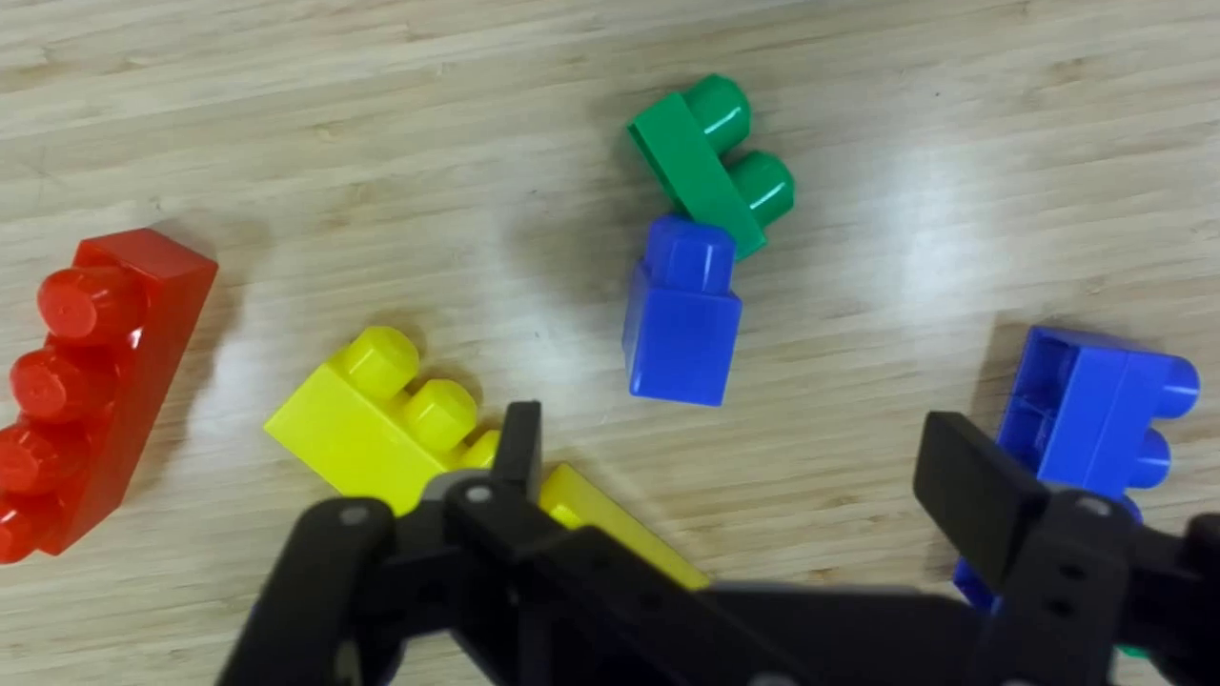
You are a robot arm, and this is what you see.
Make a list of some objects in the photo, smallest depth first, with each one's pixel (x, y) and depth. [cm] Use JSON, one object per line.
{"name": "blue toy block", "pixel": [683, 315], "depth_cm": 22.6}
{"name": "green toy block", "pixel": [683, 137], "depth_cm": 23.3}
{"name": "red toy block", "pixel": [121, 320], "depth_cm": 23.6}
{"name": "blue toy block", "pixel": [1081, 409], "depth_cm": 26.4}
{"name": "yellow toy block", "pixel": [355, 421], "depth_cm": 26.9}

